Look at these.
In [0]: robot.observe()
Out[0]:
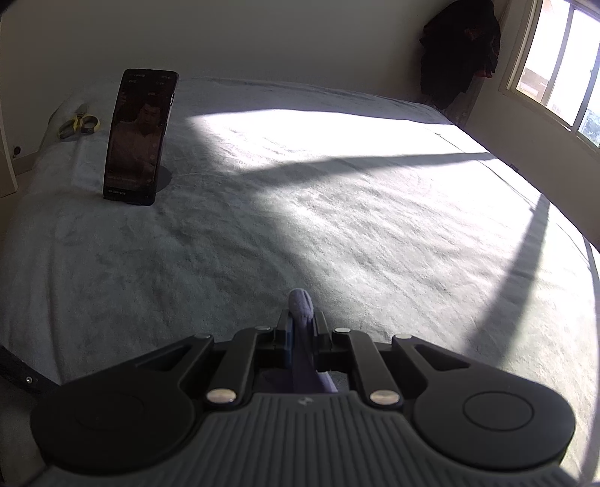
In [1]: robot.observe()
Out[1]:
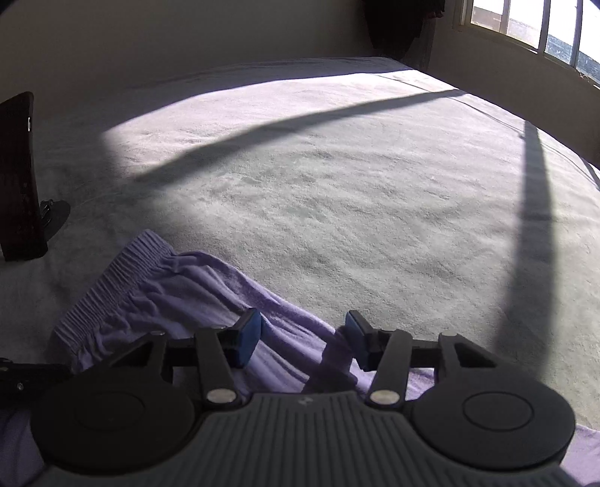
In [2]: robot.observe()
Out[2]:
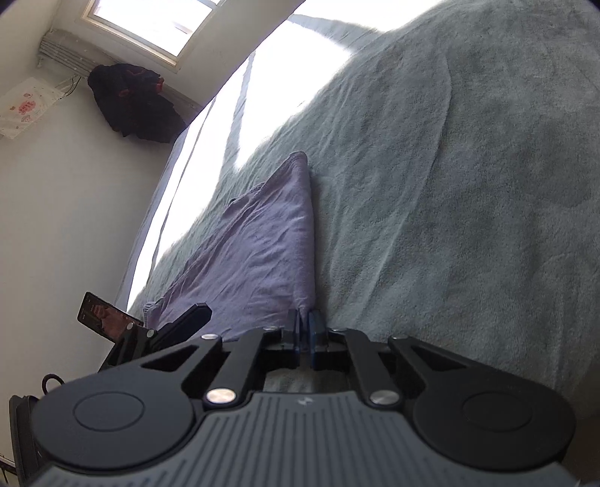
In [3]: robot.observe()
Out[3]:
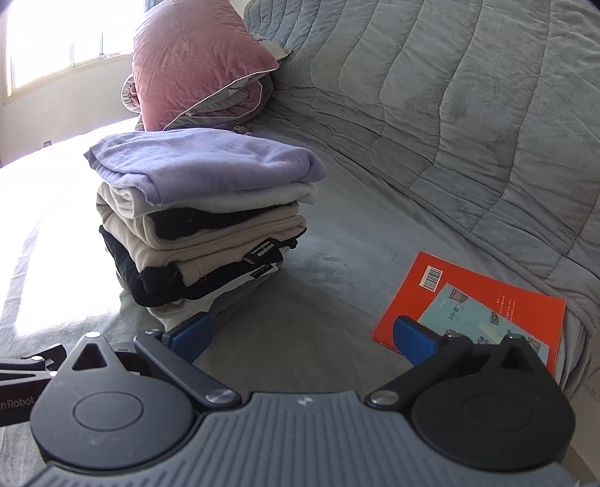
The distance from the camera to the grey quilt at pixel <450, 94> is 37.6 centimetres.
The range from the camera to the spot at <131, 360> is 7.4 centimetres.
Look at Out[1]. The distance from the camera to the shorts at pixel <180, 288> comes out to 16.0 centimetres.
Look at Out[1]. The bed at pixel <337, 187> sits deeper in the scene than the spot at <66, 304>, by 11.9 centimetres.
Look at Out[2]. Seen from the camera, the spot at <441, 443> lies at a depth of 4.1 centimetres.
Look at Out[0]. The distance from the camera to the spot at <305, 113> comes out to 65.9 centimetres.
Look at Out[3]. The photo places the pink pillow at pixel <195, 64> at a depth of 56.8 centimetres.
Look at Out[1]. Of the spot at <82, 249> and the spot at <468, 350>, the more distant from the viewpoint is the spot at <82, 249>.
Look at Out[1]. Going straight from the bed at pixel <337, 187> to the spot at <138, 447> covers 25.6 centimetres.
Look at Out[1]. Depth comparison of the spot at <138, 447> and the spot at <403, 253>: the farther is the spot at <403, 253>.
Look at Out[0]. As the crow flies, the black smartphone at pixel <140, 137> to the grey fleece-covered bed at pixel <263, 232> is 18.7 centimetres.
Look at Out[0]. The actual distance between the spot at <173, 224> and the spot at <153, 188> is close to 6.4 centimetres.
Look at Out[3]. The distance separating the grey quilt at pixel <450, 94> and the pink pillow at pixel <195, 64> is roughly 60.2 centimetres.
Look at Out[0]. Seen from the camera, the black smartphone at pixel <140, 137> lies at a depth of 26.5 centimetres.
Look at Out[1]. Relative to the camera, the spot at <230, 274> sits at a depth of 17.5 centimetres.
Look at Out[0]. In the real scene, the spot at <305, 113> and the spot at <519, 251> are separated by 59.8 centimetres, point to point.
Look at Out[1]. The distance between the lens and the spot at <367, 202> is 25.0 centimetres.
